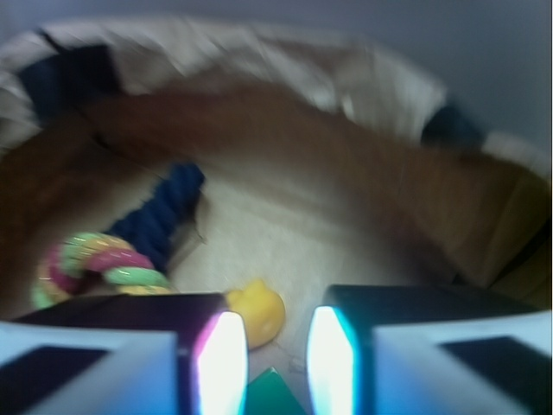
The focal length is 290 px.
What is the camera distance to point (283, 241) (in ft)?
0.564

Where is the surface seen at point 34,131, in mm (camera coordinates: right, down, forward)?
(-91, -32, 106)

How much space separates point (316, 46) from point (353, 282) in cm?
12.1

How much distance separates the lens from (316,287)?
6.28 inches

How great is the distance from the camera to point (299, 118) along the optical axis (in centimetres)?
13.7

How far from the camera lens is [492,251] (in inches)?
3.96

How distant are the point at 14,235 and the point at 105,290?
2.76 inches

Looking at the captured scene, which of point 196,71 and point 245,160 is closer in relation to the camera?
point 196,71

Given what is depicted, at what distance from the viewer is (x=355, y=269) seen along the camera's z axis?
0.538ft

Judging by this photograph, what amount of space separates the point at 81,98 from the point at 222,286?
4.41 inches

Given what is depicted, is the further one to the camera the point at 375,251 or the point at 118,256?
the point at 375,251

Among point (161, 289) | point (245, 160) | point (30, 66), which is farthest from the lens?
point (245, 160)

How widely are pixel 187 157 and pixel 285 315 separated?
111 millimetres

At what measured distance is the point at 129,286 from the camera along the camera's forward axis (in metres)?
0.124

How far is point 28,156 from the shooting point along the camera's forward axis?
0.141 metres

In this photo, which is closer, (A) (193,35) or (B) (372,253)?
(A) (193,35)

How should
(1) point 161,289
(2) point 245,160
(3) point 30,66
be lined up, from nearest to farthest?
1. (3) point 30,66
2. (1) point 161,289
3. (2) point 245,160

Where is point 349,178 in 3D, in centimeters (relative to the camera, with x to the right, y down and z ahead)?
(4.9, -1.9, 15.9)

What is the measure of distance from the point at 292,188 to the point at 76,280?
0.128 meters

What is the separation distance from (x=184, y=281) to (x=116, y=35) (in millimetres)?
122

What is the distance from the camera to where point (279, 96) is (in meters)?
0.122

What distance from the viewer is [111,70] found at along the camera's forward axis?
10.7 centimetres

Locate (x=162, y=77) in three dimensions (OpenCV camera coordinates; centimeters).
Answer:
(-4.1, -5.5, 11.4)
